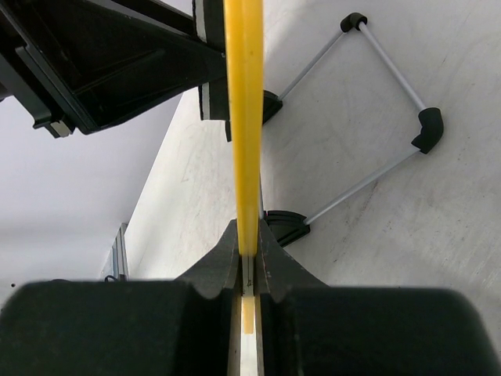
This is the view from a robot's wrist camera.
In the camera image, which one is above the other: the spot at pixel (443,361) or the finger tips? the finger tips
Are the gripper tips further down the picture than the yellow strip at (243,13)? yes
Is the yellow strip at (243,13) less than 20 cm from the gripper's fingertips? yes
